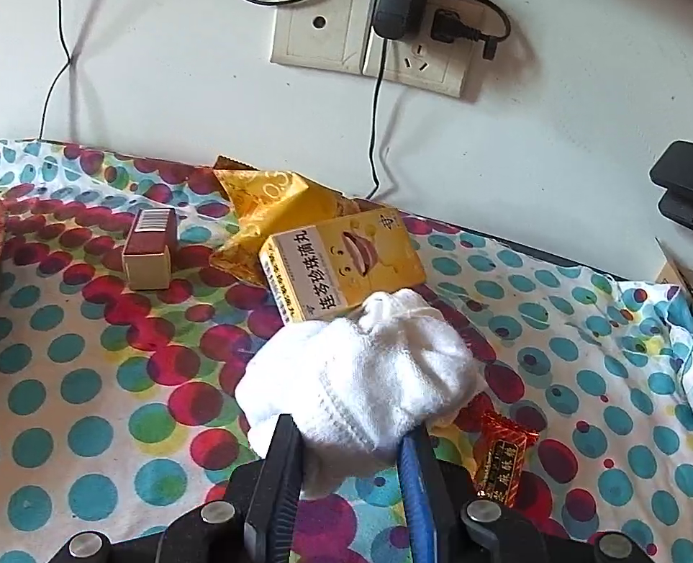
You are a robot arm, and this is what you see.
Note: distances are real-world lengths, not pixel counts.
**How far are point (x=485, y=126) and point (x=276, y=147) from each other? A rough figure will do. Tell me briefly.**
approx 196 mm

**Please estimate how far point (x=19, y=86) lies from point (x=244, y=96). A rough figure will do. Tell me briefly.**
roughly 337 mm

**Which one is closer up, point (x=276, y=147) or point (x=513, y=341)? Tell me briefly.**
Going with point (x=513, y=341).

**Depth-wise, which is further back, point (x=19, y=86) or point (x=235, y=342)? Tell me briefly.**
Point (x=19, y=86) is the farther one.

**Measured from the camera, is point (x=367, y=345) farther than point (x=244, y=96)? True or false?**
false

**For the log: distance between point (x=513, y=341) and point (x=235, y=342)? A rough figure will do. Tell me briefly.**
approx 182 mm

**Depth estimate for point (x=485, y=126), please. A rough figure will do. Tell me briefly.**
Around 361 mm.

